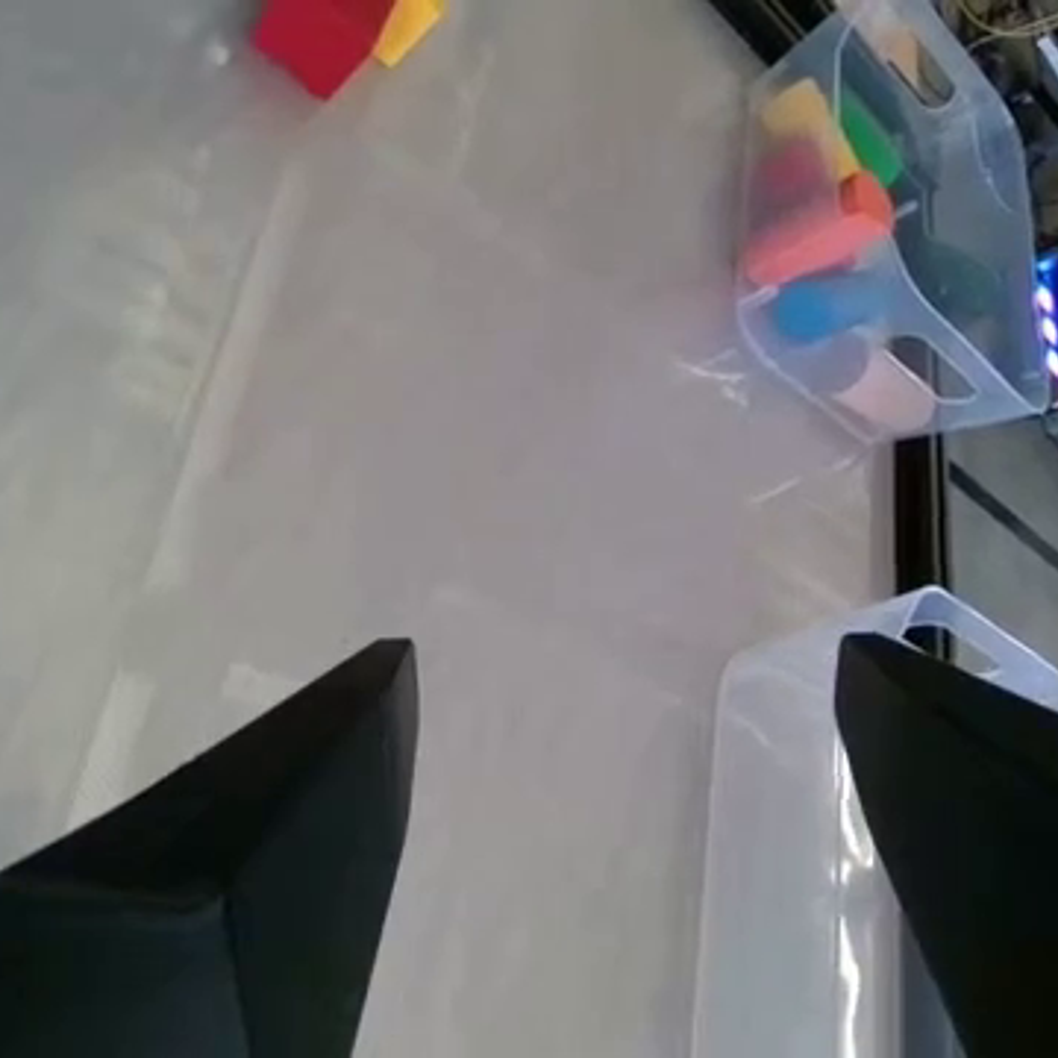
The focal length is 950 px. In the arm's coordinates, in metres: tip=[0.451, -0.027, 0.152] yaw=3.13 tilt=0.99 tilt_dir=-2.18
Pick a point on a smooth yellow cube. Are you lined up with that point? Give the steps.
Smooth yellow cube: at (794, 116)
Going straight down, the gripper lands at: (151, 809)
Error right in the image ≈ 0.232 m
Error up in the image ≈ 0.334 m
Image right, in the arm's axes = (cos(yaw), sin(yaw)) = (cos(3.13), sin(3.13)) = (-1.000, 0.012)
Image up, in the arm's axes = (-sin(yaw), cos(yaw)) = (-0.012, -1.000)
Move = error right × image right + error up × image up = 0.232 × (-1.000, 0.012) + 0.334 × (-0.012, -1.000) = (-0.236, -0.331) m
Target = tip + move = (0.451, -0.027) + (-0.236, -0.331) = (0.215, -0.358) m
Distance to move = √((-0.236)² + (-0.331)²) = 0.407 m
Lined up (within 0.02 m)? 0.407 ≥ 0.02, so no
